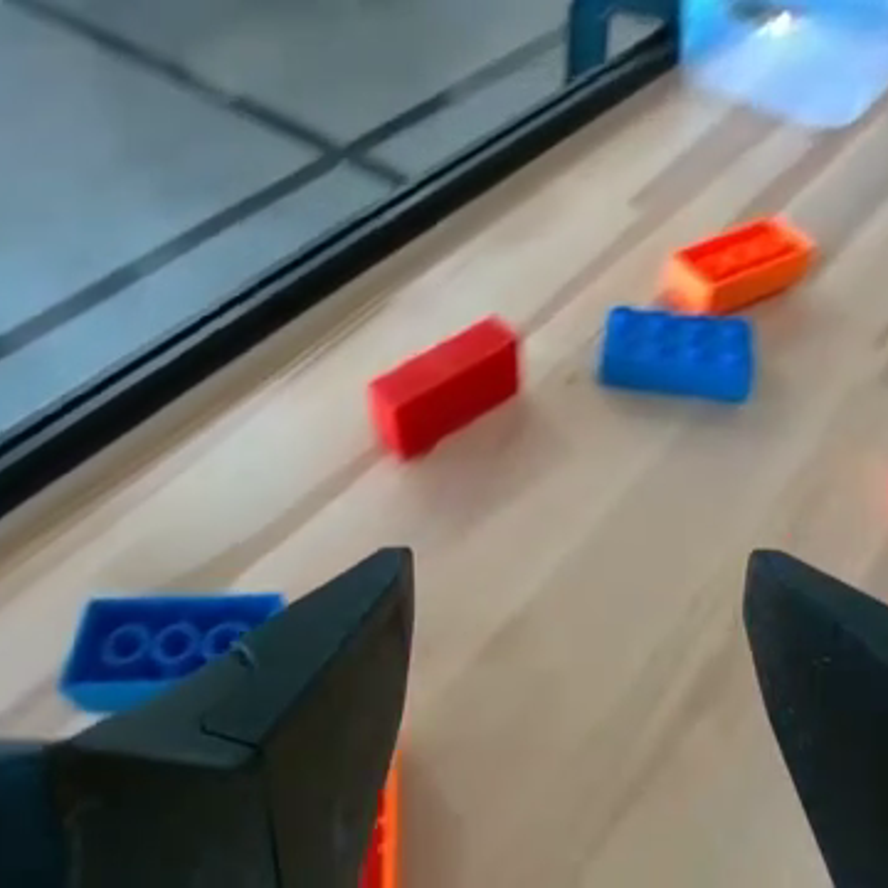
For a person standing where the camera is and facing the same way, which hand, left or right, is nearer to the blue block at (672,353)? right
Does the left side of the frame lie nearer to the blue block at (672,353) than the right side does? no
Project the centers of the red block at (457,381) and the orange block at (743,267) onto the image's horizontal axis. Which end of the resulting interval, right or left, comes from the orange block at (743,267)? right
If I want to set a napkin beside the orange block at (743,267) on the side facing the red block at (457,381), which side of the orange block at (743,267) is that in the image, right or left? left
